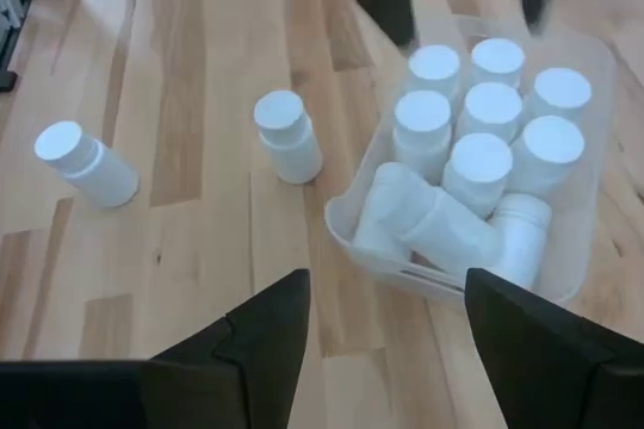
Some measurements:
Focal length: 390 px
**Question:** The white cap near (66,147): lateral and vertical shift needed to align the TCP? Roughly is fine.
**Answer:** 22 centimeters to the left, 1 centimeter up

**Question:** Going 10 centimeters along the direction the fingers point: short of the bottle near (90,166) still?
**Answer:** yes

**Question:** What's the lateral misalignment of the bottle near (90,166) relative to the jaws? Roughly is fine.
**Answer:** 21 centimeters to the left

**Question:** Question for the scene: gripper goes 8 centimeters ahead in its facing direction — is the white cap near (66,147) still beyond it?
**Answer:** yes

